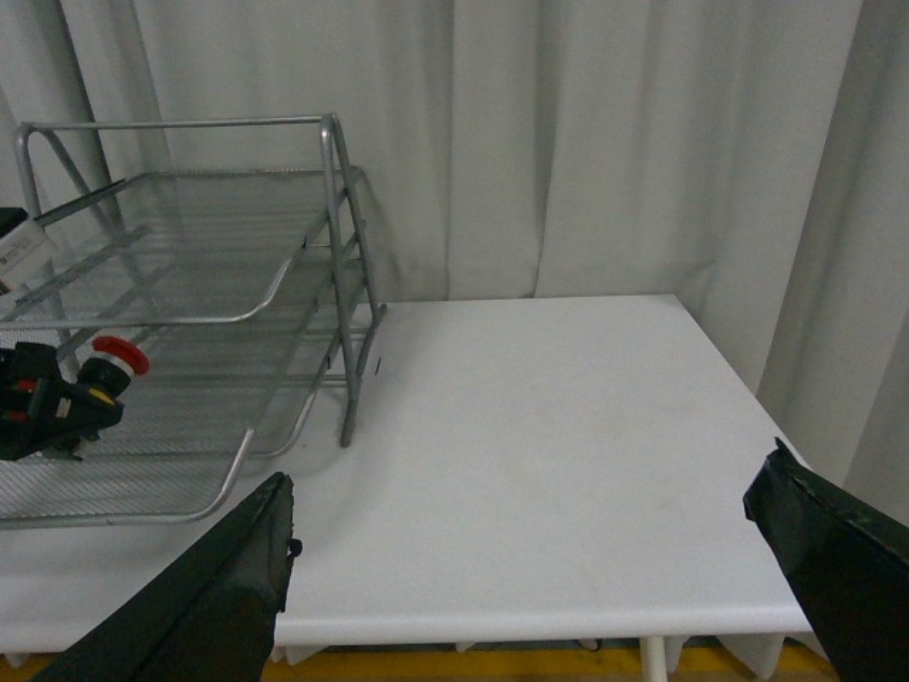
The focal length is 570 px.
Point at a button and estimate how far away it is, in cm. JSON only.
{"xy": [129, 350], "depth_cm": 42.3}
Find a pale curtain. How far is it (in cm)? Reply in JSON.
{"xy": [597, 142], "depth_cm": 64.3}
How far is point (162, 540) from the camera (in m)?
0.426
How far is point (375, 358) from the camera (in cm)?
64.0
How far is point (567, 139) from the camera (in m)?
0.638
